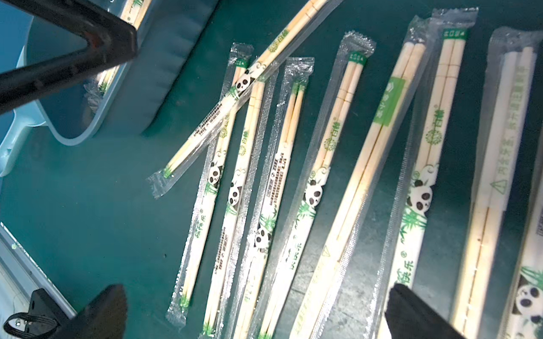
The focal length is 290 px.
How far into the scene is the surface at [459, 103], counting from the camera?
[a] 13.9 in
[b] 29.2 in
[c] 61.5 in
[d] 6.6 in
[d]
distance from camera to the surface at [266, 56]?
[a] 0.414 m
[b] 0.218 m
[b]
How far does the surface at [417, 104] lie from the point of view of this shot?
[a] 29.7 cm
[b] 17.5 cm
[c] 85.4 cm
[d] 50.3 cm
[b]
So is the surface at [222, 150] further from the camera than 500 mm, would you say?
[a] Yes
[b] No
[b]
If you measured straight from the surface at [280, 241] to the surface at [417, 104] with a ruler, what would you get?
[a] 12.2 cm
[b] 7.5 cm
[a]
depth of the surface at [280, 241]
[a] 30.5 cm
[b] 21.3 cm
[b]
